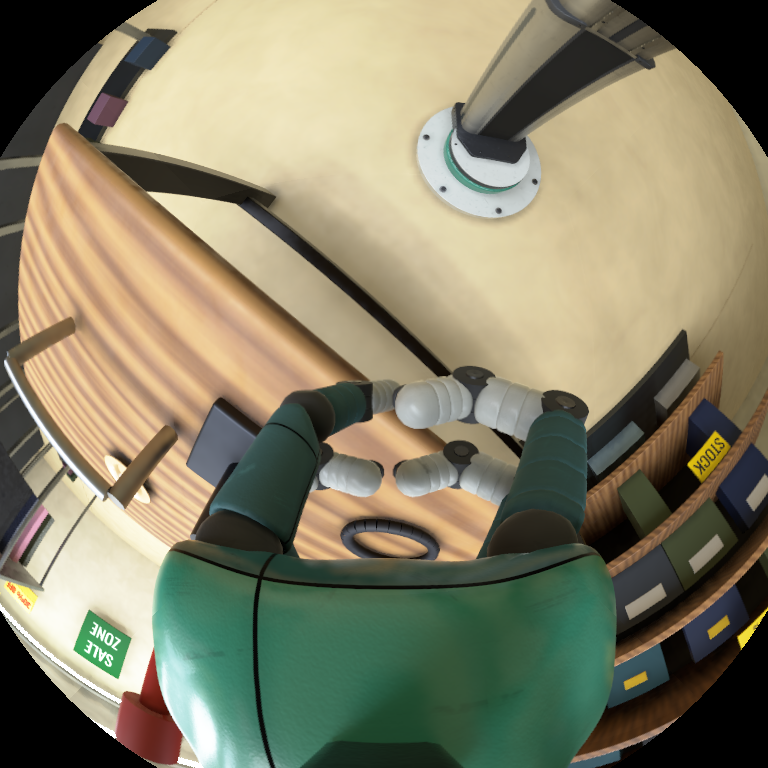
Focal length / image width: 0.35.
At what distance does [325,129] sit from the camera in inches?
25.94

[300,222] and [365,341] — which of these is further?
[365,341]

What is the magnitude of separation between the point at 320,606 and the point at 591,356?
58.53 inches

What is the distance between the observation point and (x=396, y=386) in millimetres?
128

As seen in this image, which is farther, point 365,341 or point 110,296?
point 365,341

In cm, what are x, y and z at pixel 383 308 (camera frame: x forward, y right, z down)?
(81.3, -0.2, -23.5)

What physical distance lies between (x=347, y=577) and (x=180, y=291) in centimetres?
22.5

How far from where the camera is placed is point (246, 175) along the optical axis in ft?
2.40

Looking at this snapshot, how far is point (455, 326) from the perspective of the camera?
1031mm

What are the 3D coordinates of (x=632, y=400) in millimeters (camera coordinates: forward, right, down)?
(1137, 1511, 100)

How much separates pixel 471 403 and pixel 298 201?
41.29 inches

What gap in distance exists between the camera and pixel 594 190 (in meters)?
0.69

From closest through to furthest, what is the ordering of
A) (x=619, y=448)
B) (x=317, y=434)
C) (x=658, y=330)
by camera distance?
(x=317, y=434) < (x=658, y=330) < (x=619, y=448)

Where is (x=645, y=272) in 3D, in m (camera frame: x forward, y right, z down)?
(0.823, 1.345, -0.573)

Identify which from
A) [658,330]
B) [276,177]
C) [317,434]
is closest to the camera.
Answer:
[317,434]

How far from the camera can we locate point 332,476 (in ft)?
0.34

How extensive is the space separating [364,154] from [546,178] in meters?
0.72

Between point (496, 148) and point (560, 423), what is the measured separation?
3.179 ft

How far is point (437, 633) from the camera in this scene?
2.0 cm

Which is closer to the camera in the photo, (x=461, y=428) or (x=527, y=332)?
(x=527, y=332)

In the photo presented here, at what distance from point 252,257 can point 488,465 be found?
1118 millimetres

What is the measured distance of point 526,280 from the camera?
0.92m

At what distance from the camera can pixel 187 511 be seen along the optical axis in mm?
311
